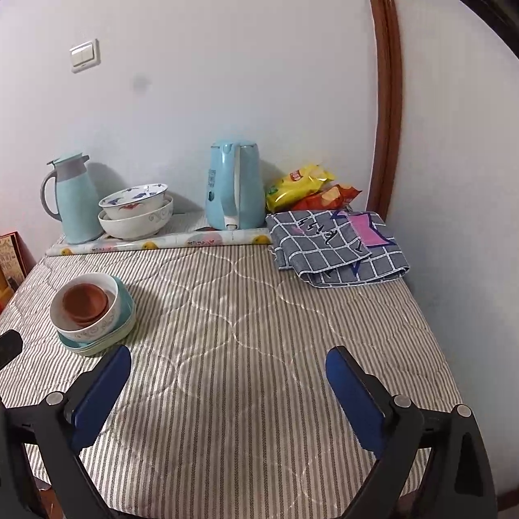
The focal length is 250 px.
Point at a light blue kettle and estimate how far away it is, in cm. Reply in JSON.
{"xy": [234, 191], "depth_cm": 46.7}
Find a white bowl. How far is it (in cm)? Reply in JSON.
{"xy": [62, 322], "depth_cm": 31.7}
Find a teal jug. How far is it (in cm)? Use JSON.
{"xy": [75, 193], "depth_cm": 53.3}
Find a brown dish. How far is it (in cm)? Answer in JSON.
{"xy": [84, 302], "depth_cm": 35.5}
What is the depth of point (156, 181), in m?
0.65
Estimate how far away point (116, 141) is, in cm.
56.5
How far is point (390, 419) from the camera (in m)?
0.06
